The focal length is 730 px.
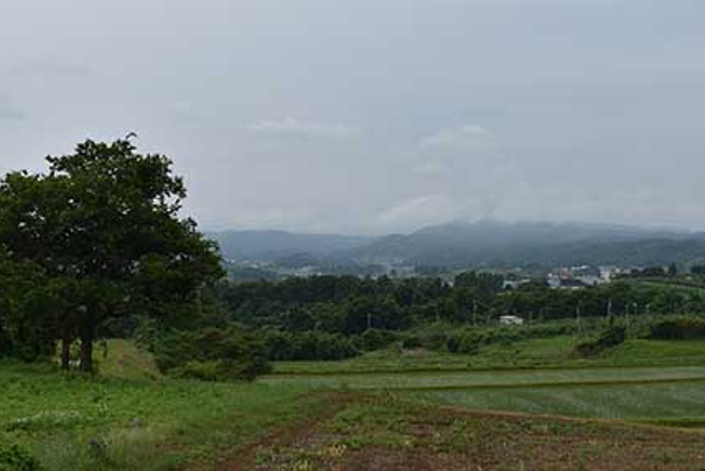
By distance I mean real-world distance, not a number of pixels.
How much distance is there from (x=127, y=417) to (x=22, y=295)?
7424mm

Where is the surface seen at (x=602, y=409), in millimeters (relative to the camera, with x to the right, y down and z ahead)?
(9961, 6948, 28681)

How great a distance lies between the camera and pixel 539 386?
35.6 metres

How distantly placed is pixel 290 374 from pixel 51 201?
73.2 feet

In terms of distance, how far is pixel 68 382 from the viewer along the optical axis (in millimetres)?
21861

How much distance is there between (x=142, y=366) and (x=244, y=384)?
586 inches

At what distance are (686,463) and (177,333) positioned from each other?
45788mm

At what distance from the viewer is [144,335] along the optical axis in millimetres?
62382

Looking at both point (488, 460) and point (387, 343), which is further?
point (387, 343)

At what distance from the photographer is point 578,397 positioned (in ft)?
104

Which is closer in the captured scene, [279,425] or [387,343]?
[279,425]

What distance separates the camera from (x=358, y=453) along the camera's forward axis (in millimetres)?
16033

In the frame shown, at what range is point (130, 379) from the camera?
2436 cm

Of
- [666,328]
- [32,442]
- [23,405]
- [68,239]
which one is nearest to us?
[32,442]

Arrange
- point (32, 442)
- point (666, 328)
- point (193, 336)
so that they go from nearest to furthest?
point (32, 442) → point (193, 336) → point (666, 328)

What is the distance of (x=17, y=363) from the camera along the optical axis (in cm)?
2568

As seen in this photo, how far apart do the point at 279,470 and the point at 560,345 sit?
53420mm

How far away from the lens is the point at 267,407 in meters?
20.5

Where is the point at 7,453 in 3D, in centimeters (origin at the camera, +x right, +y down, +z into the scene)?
(-529, 337, 1169)

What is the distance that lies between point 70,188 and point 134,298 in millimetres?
3976

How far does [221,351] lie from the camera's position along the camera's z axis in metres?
46.0

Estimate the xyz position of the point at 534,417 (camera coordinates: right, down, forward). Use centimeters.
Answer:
(541, 541, 2146)
